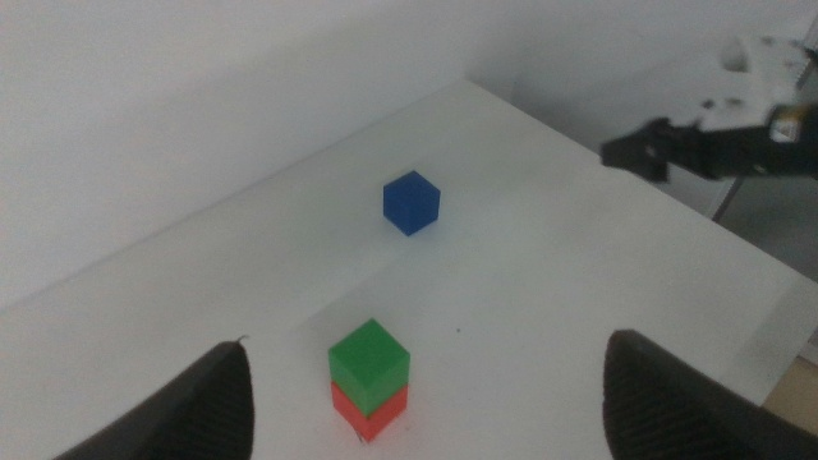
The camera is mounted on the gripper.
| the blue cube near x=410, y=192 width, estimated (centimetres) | 7.5 |
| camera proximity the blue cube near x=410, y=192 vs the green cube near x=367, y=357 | green cube |
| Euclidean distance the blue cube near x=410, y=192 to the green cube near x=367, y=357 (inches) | 10.9 |
